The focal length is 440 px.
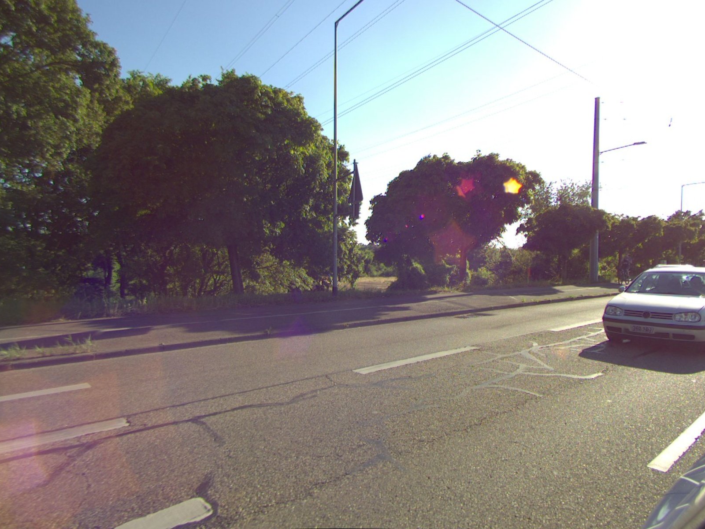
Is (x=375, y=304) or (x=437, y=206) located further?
(x=437, y=206)

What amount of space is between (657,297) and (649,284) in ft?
6.94

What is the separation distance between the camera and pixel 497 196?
1831 cm

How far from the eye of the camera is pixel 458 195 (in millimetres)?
17807

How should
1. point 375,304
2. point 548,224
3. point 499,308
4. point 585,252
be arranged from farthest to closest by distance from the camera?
point 585,252
point 548,224
point 499,308
point 375,304

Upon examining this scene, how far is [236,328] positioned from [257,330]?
0.42 meters

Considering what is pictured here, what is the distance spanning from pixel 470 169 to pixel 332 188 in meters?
6.14

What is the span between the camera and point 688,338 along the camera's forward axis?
741 cm

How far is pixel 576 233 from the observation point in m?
24.6

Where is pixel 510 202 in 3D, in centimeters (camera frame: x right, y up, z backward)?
(707, 269, -1976)

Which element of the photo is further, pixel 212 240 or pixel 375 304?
pixel 375 304

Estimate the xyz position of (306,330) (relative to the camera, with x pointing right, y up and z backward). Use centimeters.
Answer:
(-96, -132, -905)

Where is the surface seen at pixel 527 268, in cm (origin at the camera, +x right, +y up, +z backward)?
(1308, -28, -3305)

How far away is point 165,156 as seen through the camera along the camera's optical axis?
33.8 feet

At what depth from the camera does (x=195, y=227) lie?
11493 mm

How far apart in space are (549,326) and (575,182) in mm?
28245

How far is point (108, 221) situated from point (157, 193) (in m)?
3.42

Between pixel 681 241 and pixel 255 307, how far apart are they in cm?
4018

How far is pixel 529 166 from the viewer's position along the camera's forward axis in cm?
1841

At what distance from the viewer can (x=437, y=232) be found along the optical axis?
17719mm

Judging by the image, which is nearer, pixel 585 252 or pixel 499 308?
pixel 499 308

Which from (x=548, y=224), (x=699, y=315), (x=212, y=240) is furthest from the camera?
(x=548, y=224)

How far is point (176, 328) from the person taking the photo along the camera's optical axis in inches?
333
